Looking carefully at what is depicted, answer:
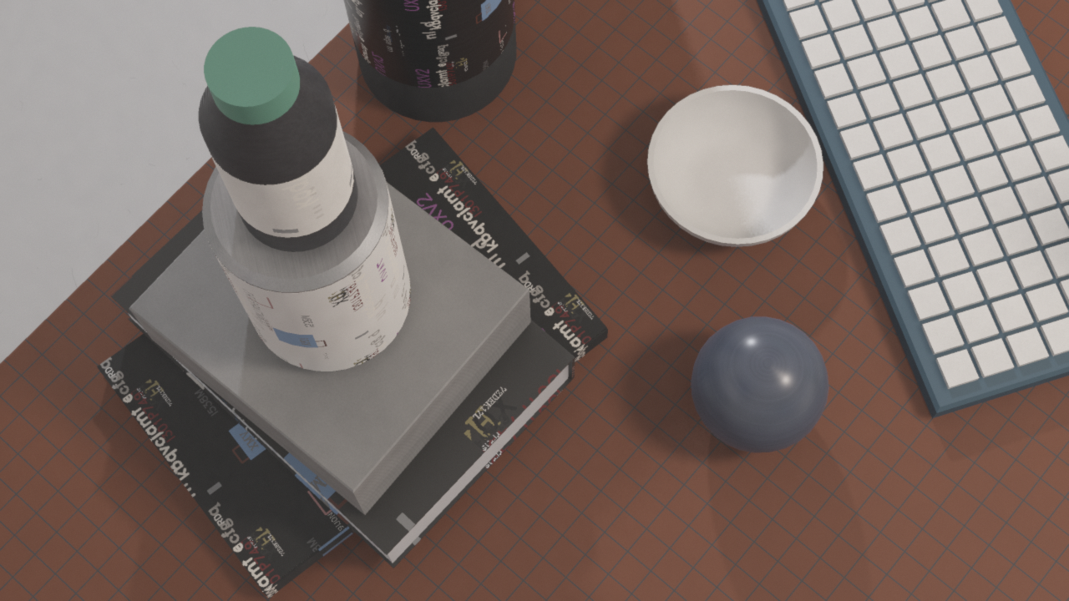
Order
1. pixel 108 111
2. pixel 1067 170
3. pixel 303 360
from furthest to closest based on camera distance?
1. pixel 108 111
2. pixel 1067 170
3. pixel 303 360

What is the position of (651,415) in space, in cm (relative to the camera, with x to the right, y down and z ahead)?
(5.9, 5.8, 79.7)

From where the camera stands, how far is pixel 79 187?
1507 mm

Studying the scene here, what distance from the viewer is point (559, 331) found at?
798 mm

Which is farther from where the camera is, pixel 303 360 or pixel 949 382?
pixel 949 382

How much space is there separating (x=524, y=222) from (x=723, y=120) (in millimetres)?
121

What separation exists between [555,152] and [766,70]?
0.13 meters

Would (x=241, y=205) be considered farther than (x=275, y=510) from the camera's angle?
No

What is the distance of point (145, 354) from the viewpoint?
797 mm

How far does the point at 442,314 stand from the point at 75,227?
34.40 inches

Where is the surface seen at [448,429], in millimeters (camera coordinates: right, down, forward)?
(-41, 61, 746)

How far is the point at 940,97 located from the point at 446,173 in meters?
0.27

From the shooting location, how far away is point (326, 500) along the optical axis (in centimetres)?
76.2

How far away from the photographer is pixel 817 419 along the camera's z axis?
0.75 m

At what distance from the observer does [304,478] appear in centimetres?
76.3

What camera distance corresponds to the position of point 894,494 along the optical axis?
2.564ft

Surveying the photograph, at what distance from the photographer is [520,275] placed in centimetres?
80.9
